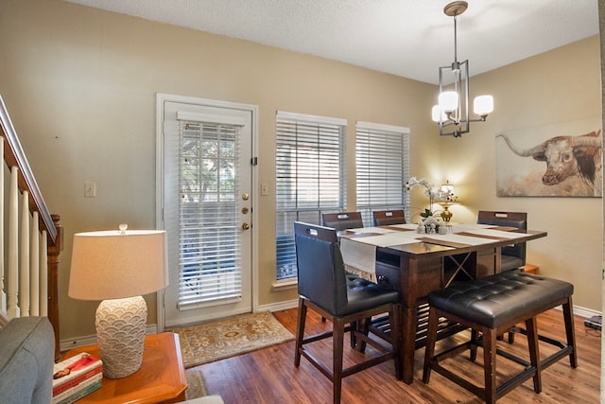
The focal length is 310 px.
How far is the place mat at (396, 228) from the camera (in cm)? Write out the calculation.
Edge pixels: (380, 227), (415, 227)
Real size ≈ 31.9 cm
Apparent size = 415 − 380 = 35 px
Distance = focal length × real size / apparent size = 310 × 31.9 / 35 = 282.5 cm
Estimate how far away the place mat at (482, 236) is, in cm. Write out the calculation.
Edge pixels: (457, 232), (505, 239)
Real size ≈ 36.4 cm
Apparent size = √((505 − 457)² + (239 − 232)²) = 49 px
Distance = focal length × real size / apparent size = 310 × 36.4 / 49 = 230.3 cm
